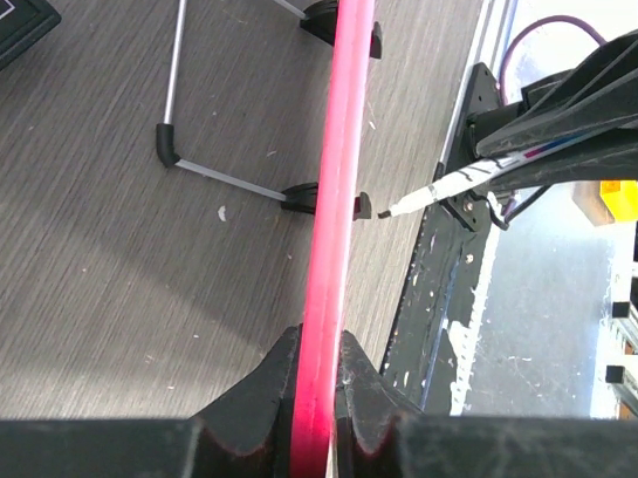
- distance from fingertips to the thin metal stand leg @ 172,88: 9.3in
